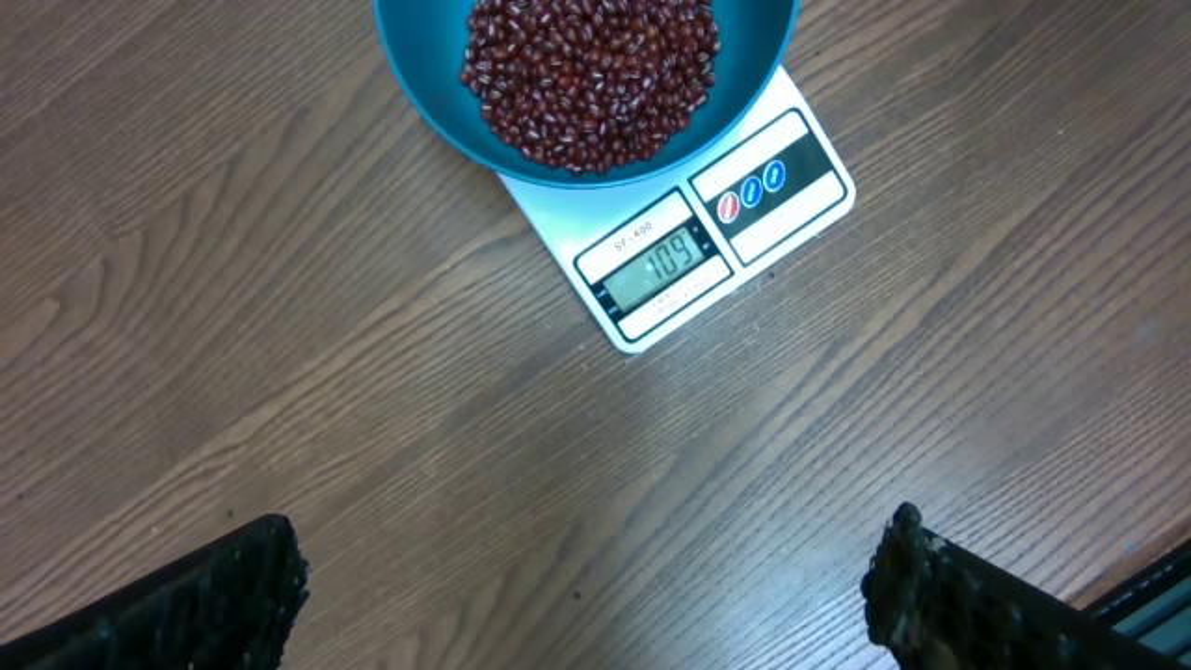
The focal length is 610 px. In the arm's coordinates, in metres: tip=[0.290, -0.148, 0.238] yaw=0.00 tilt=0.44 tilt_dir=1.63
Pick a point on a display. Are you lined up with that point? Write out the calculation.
Display: at (672, 257)
Spot straight below the gripper: (608, 390)
Error right in the image ≈ 0.034 m
Error up in the image ≈ 0.073 m
Image right, in the arm's axes = (cos(yaw), sin(yaw)) = (cos(0.00), sin(0.00)) = (1.000, 0.000)
Image up, in the arm's axes = (-sin(yaw), cos(yaw)) = (0.000, 1.000)
Move = error right × image right + error up × image up = 0.034 × (1.000, 0.000) + 0.073 × (0.000, 1.000) = (0.034, 0.073) m
New position = tip + move = (0.290, -0.148) + (0.034, 0.073) = (0.324, -0.075) m
Length of the move = √(0.034² + 0.073²) = 0.081 m
Lined up (within 0.02 m)? 0.081 ≥ 0.02, so no
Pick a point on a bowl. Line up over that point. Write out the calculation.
Bowl: at (754, 34)
Spot straight below the gripper: (608, 390)
Error right in the image ≈ 0.063 m
Error up in the image ≈ 0.164 m
Image right, in the arm's axes = (cos(yaw), sin(yaw)) = (cos(0.00), sin(0.00)) = (1.000, 0.000)
Image up, in the arm's axes = (-sin(yaw), cos(yaw)) = (0.000, 1.000)
Move = error right × image right + error up × image up = 0.063 × (1.000, 0.000) + 0.164 × (0.000, 1.000) = (0.063, 0.164) m
New position = tip + move = (0.290, -0.148) + (0.063, 0.164) = (0.353, 0.016) m
Length of the move = √(0.063² + 0.164²) = 0.176 m
Lined up before moving (within 0.02 m)? 0.176 ≥ 0.02, so no
